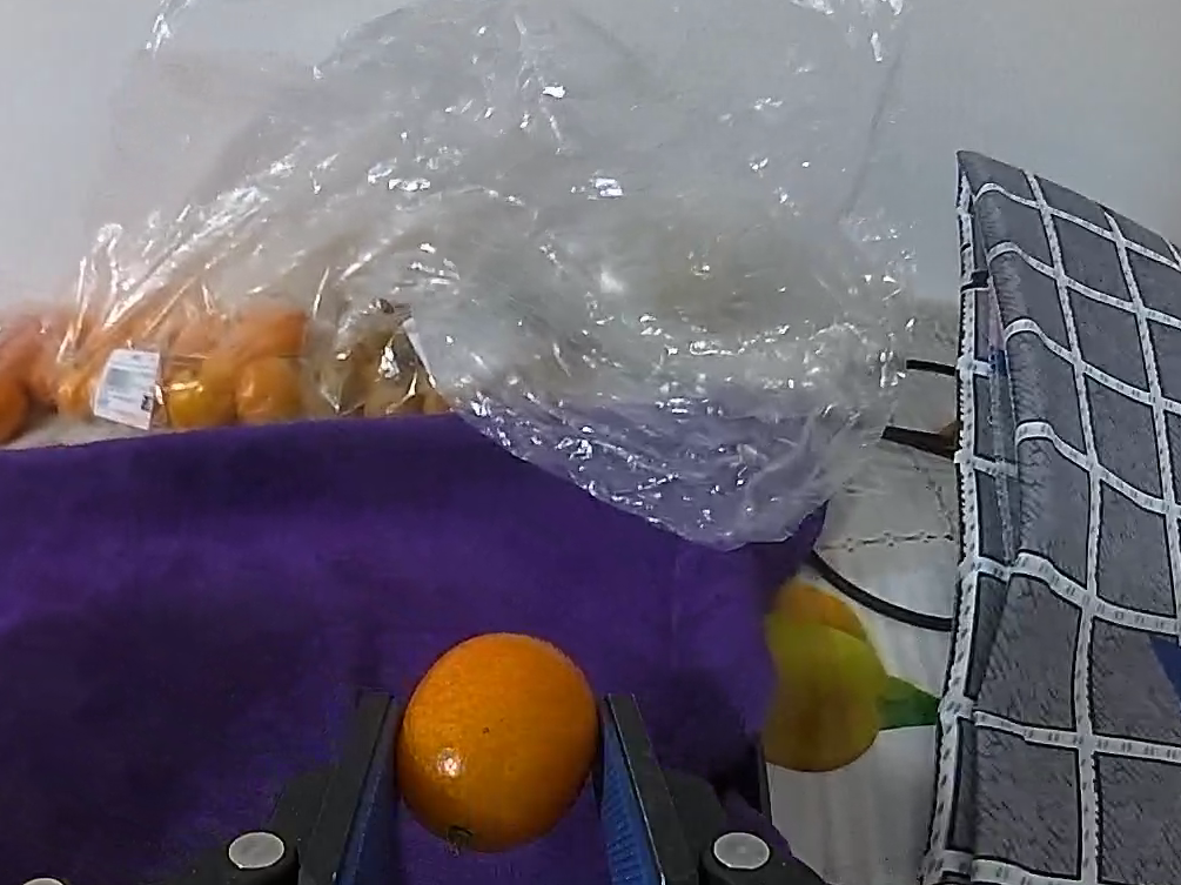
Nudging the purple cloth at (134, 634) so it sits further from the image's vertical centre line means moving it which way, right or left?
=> left
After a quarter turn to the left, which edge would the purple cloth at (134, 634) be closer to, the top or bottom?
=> bottom
